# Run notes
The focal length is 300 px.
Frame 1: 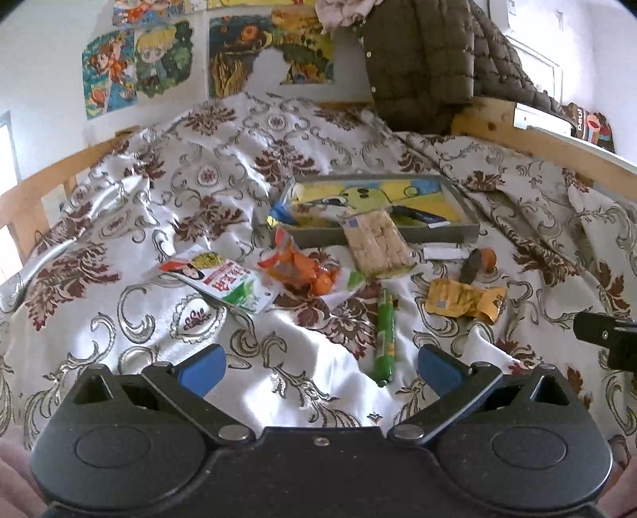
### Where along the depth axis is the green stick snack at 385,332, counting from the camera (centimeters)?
30.5

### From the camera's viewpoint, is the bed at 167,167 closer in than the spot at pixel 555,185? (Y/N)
N

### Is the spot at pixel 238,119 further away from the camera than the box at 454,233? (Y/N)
Y

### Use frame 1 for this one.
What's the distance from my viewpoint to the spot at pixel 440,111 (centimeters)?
78.7

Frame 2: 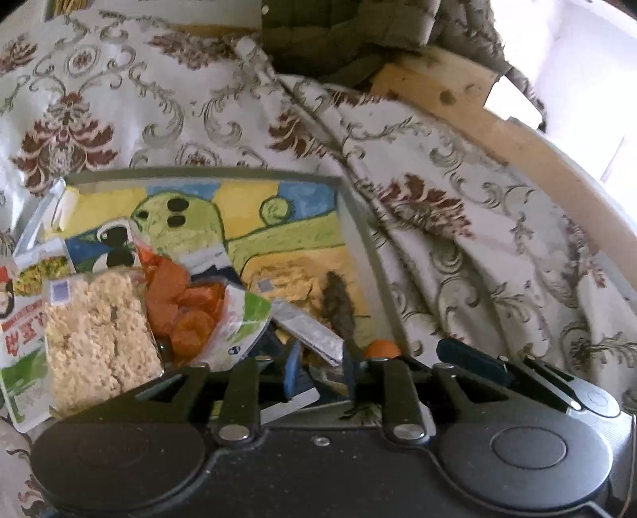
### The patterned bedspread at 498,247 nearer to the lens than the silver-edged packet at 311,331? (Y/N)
N

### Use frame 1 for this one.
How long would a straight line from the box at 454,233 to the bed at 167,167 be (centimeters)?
65.2

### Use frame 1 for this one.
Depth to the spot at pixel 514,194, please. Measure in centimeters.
47.4

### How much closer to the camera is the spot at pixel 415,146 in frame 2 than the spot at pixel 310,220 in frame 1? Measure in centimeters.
11.9

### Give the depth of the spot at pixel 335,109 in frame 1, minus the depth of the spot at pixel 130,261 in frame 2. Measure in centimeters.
85.7

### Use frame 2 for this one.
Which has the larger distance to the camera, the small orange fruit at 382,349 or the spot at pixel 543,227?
spot at pixel 543,227

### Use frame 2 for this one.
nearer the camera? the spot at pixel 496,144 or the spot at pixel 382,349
spot at pixel 382,349

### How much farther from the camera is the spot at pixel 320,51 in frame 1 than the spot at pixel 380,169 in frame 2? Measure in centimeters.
61.2

